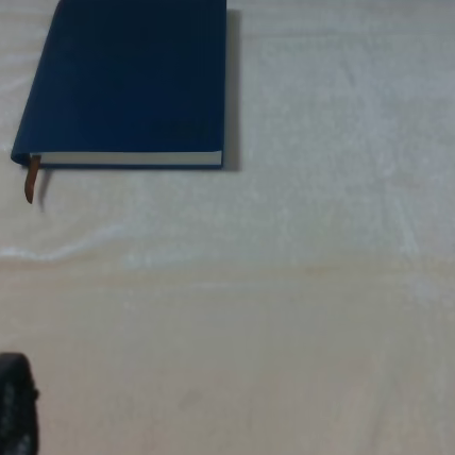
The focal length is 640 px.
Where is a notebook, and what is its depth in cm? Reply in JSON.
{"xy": [125, 74], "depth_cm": 53.1}
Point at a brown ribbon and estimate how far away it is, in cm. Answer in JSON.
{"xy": [31, 180], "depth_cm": 47.0}
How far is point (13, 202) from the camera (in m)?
0.468
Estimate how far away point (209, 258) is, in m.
0.442
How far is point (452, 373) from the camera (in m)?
0.392
